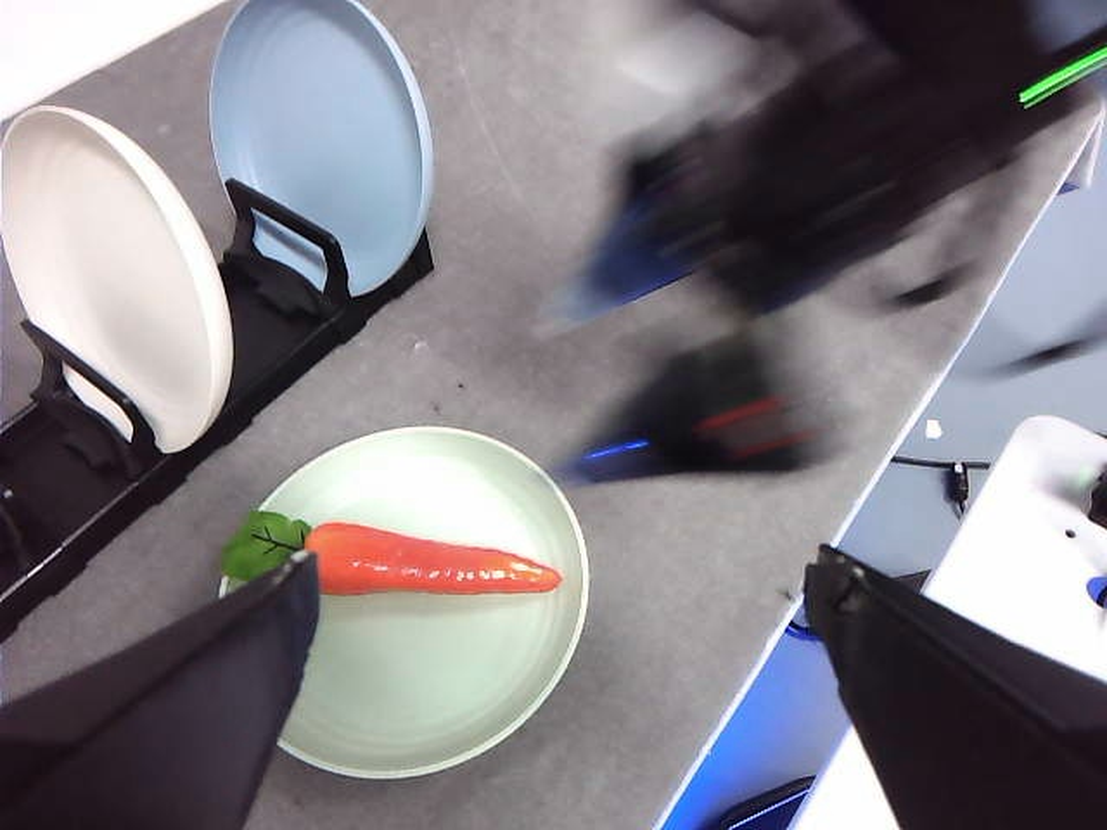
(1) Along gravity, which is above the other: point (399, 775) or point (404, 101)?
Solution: point (404, 101)
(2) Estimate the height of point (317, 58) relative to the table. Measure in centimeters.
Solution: 13.4
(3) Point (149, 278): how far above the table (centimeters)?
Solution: 10.3
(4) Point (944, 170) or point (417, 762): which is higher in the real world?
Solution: point (944, 170)
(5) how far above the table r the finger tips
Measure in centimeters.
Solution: 30.6
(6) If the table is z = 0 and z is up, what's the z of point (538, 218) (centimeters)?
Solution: 0.0
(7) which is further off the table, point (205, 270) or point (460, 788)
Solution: point (205, 270)
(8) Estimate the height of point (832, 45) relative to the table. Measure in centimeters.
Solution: 29.7
